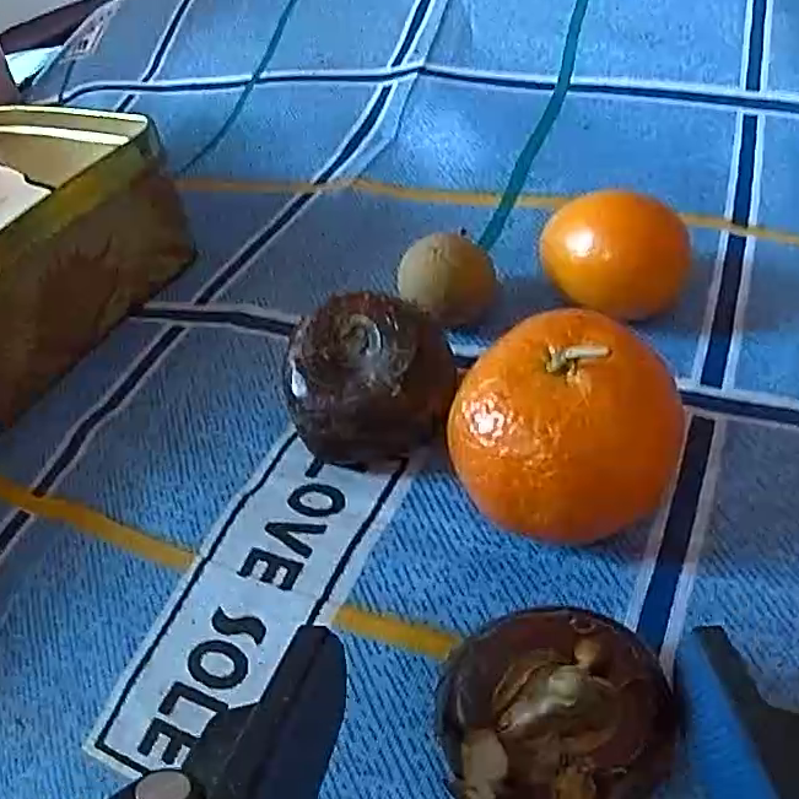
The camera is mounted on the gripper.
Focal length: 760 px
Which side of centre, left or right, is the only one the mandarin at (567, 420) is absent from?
left
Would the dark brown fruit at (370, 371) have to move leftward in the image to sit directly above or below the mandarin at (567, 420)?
no
